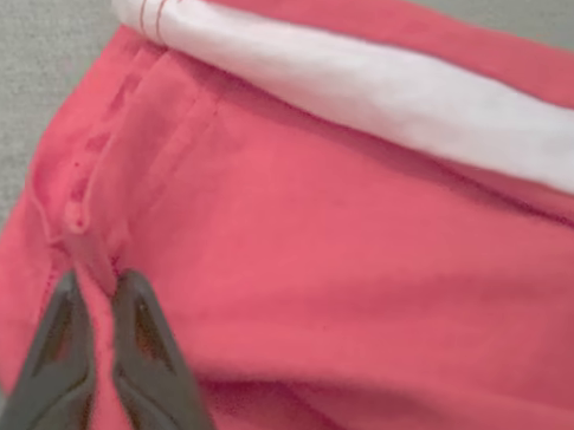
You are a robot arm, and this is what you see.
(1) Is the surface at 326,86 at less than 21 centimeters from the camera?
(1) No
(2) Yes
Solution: 2
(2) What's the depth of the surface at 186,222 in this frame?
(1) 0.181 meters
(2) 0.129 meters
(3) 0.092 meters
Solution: 2
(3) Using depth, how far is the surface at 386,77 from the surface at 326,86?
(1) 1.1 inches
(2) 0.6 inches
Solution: 2
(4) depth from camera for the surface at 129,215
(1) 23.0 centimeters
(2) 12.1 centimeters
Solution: 2
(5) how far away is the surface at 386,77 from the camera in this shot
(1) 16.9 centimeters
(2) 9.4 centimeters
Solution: 1
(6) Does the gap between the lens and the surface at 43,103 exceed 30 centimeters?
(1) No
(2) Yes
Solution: 1
